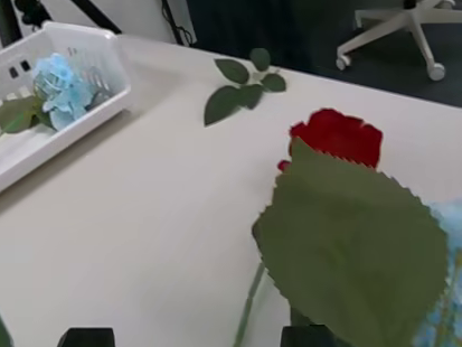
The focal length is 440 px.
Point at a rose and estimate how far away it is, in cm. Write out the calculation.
Pixel: (333, 133)
Opposite edges: (291, 129), (381, 143)
Apparent size = √((381 − 291)² + (143 − 129)²) = 91 px
Real size ≈ 7.8 cm
Depth = focal length × real size / apparent size = 440 × 7.8 / 91 = 37.7 cm
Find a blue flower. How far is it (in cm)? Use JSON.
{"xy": [62, 91], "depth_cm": 63.2}
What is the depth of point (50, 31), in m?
0.783
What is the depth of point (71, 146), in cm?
64.0
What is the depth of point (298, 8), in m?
2.816
